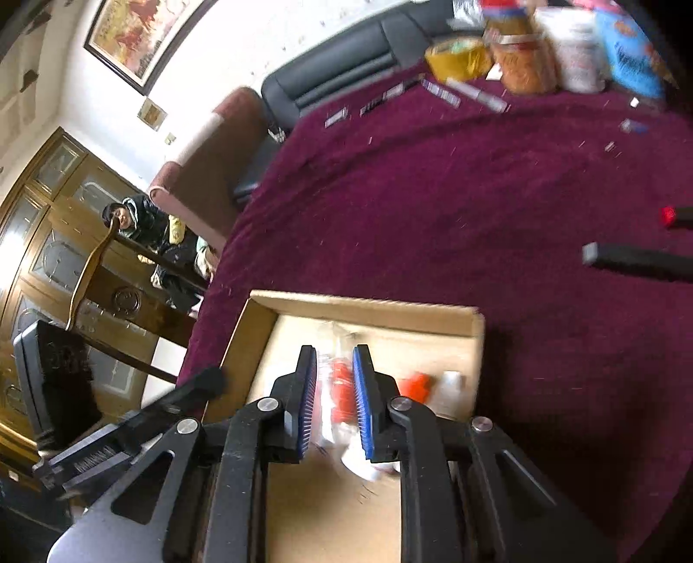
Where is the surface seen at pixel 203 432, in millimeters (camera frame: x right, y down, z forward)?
(-39, 45, 65)

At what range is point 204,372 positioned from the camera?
0.134 m

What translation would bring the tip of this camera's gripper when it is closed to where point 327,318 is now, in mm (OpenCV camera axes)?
(-6, -9, 85)

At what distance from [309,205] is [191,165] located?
3.544 ft

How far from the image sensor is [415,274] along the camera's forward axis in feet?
0.649

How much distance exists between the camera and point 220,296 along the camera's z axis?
0.349m

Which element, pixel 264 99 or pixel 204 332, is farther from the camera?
pixel 264 99

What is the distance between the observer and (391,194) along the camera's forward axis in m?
0.253

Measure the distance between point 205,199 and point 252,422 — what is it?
4.275 ft

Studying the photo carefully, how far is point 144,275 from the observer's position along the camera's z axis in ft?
6.492

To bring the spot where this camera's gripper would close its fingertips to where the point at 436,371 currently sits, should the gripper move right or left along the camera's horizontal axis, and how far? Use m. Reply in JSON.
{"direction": "right", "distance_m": 0.064}

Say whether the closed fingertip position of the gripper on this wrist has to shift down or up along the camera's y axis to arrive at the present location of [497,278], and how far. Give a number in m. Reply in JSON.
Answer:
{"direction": "up", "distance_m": 0.040}

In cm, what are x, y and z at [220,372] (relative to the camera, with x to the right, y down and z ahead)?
(-6.5, 5.1, 13.9)

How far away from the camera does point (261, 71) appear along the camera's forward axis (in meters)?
1.237

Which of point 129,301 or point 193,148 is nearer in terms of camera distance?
point 129,301

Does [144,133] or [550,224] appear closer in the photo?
[550,224]

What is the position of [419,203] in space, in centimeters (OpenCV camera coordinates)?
(7.9, -7.3, 22.6)

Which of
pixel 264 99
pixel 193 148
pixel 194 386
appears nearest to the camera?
pixel 194 386

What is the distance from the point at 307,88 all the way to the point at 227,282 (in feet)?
4.192

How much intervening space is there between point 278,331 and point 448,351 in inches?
6.34

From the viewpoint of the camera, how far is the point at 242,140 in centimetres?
127.7

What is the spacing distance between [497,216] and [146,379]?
3008 mm

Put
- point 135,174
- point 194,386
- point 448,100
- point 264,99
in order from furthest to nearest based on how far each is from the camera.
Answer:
point 135,174 > point 264,99 > point 448,100 > point 194,386

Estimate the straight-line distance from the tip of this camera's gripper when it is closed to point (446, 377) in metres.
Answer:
0.065

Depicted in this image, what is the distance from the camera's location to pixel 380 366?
0.176m

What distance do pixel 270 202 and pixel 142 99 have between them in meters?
2.245

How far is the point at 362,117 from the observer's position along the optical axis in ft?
1.231
